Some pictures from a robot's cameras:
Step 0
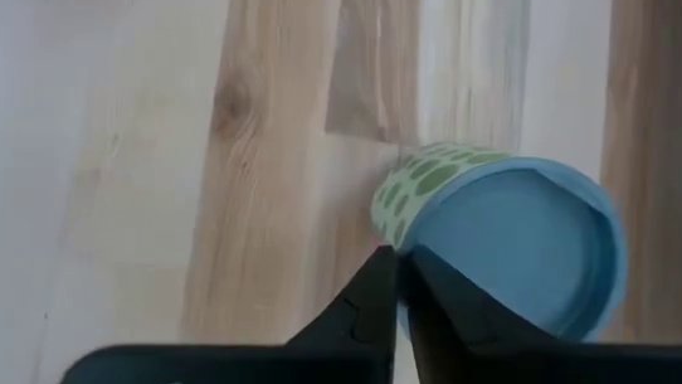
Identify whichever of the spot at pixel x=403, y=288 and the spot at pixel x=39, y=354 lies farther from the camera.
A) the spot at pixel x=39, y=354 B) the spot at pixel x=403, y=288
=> A) the spot at pixel x=39, y=354
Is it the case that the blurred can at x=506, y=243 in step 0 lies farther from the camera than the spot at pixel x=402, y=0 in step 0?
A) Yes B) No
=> B) No
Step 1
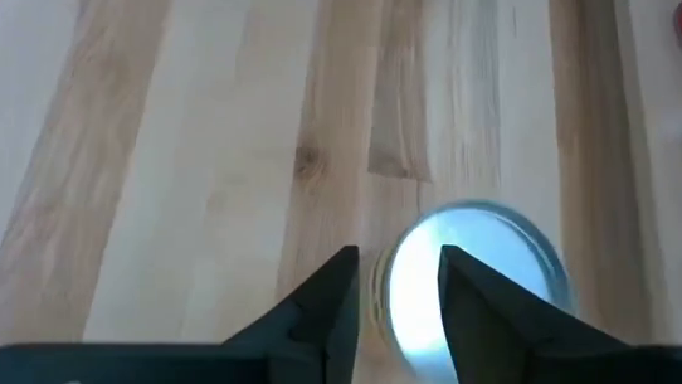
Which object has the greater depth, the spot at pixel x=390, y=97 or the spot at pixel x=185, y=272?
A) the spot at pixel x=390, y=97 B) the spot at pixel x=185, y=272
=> A) the spot at pixel x=390, y=97
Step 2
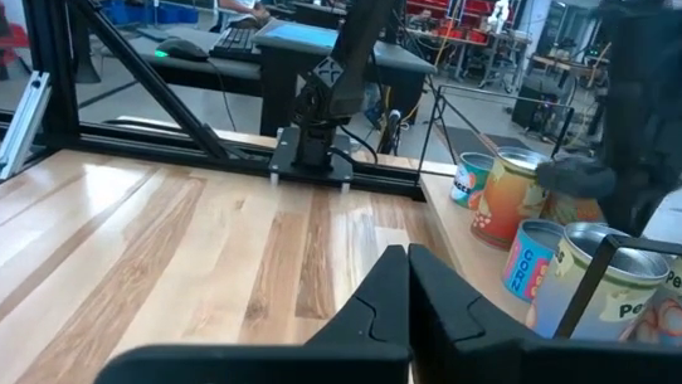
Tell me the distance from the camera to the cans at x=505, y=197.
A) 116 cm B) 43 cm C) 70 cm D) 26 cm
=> B) 43 cm
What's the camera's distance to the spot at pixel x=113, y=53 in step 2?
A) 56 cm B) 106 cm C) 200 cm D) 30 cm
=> A) 56 cm
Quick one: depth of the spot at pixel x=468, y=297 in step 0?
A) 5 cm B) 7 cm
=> B) 7 cm
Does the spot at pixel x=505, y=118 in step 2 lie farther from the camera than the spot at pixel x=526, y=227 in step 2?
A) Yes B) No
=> A) Yes
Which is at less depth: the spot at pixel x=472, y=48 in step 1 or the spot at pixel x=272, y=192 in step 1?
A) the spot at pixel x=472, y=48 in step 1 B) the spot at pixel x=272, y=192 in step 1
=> B) the spot at pixel x=272, y=192 in step 1
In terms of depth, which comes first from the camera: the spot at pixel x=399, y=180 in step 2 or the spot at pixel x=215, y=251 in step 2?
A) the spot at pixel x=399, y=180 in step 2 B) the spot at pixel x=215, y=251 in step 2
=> B) the spot at pixel x=215, y=251 in step 2
